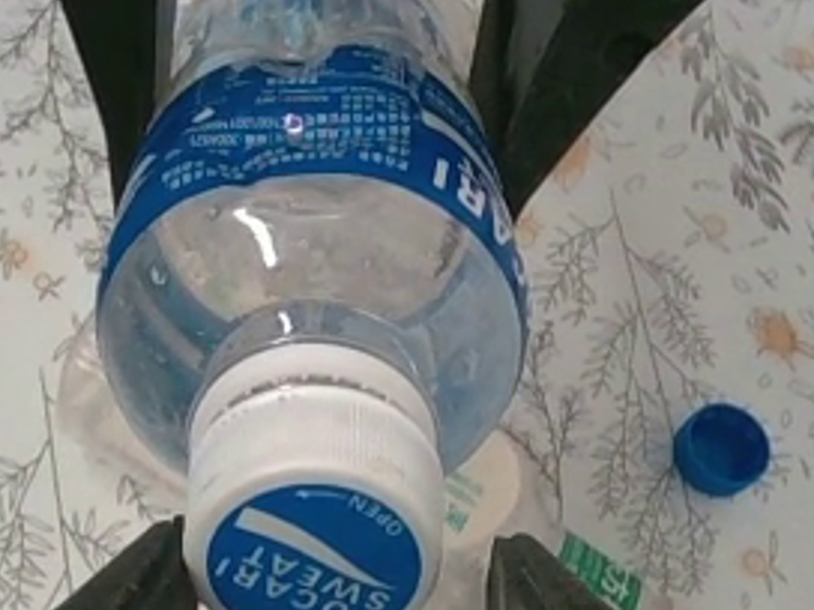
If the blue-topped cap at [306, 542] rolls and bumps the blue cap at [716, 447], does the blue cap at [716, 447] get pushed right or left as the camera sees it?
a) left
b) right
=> b
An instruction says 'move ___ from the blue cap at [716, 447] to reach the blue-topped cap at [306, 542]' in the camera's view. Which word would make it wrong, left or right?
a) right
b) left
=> a
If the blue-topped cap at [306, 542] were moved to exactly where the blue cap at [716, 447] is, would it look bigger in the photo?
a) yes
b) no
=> b
